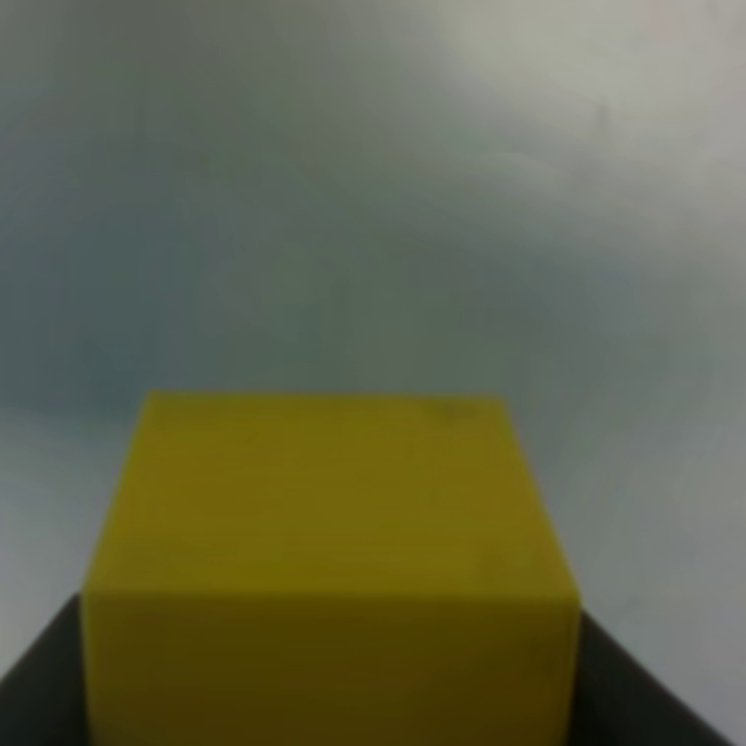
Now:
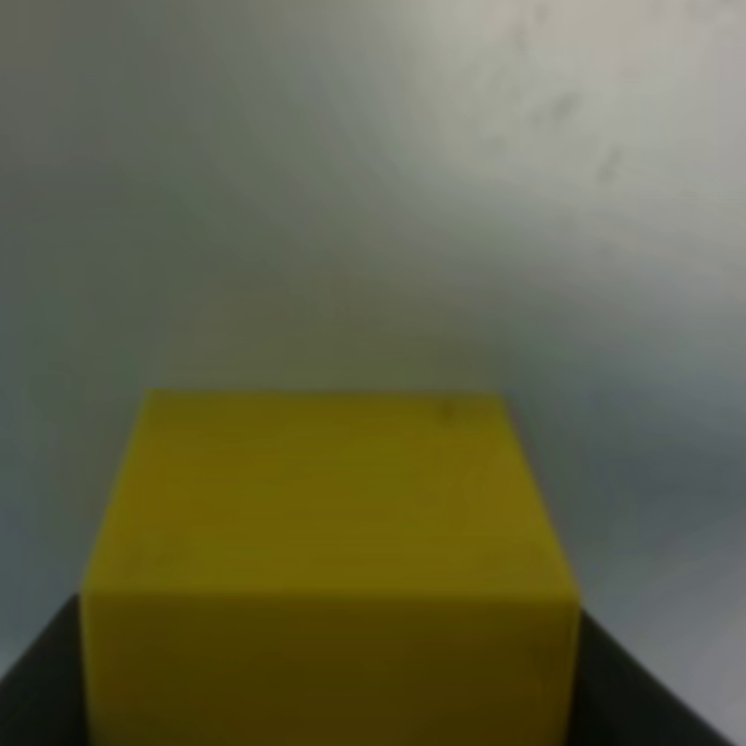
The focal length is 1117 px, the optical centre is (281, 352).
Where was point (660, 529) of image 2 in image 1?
[734, 295]
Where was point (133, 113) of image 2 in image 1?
out of view
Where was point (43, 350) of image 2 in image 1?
[250, 66]
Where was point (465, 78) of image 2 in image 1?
out of view
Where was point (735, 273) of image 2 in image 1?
out of view
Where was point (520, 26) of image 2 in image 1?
out of view
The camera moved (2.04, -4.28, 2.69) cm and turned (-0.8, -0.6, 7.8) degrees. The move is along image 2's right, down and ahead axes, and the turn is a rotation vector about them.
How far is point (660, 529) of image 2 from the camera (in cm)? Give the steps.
In image 1: (734, 295)
Lens distortion: small
Without the rotation = (734, 295) rotated by (0.8, 0.6, -7.8) degrees = (735, 217)
Shift in y = 217 - 529 = -312 px
Pixels from centre = 217 - 352 = -135 px
Depth = (focal length × move down - pixels from centre × move ahead) / shift = (1117 × (-4.28) - (-135) × 2.69) / (-312) = (-4780.76 - (-363.15)) / (-312) = -4417.61 / (-312) = 14.2 cm
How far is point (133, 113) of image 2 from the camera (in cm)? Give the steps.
In image 1: out of view, so can't triangulate
Estimated depth ≈ 12.2 cm
